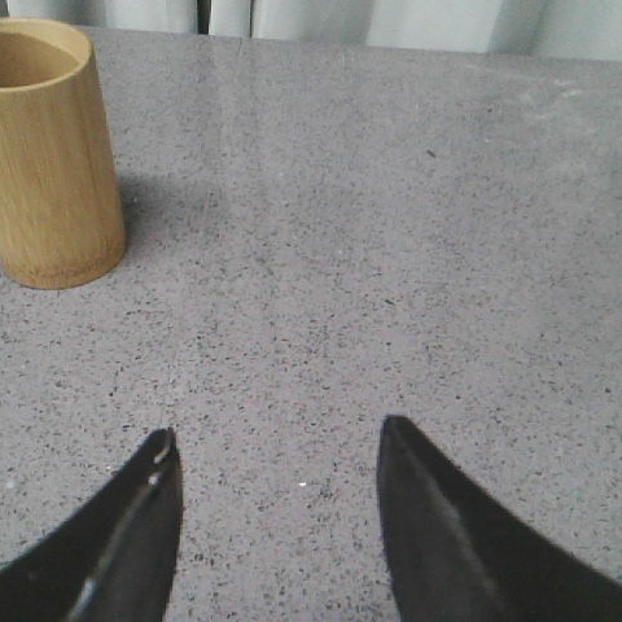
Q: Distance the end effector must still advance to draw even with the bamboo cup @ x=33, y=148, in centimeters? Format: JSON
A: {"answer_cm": 21.4}
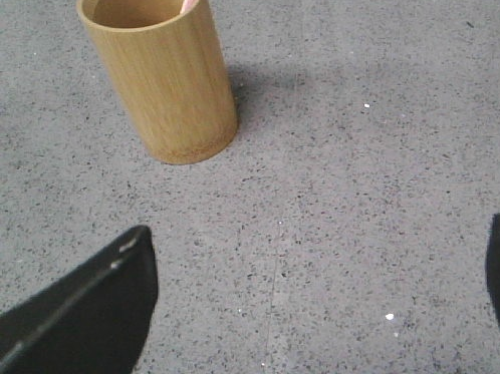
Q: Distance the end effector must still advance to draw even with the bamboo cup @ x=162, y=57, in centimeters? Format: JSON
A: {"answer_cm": 20.1}
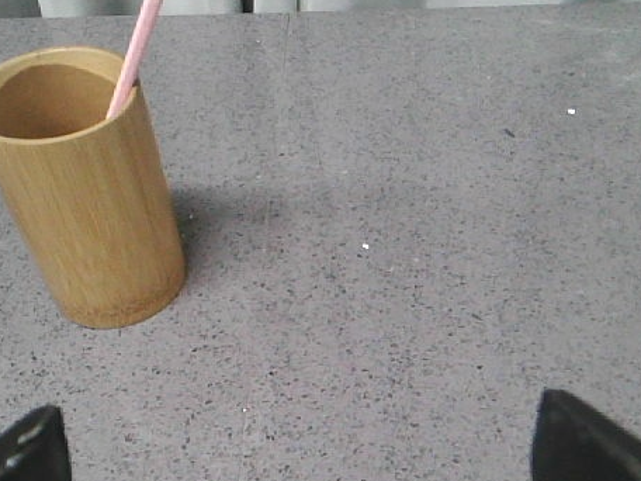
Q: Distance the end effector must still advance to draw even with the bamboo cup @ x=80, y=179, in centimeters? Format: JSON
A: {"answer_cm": 20.1}
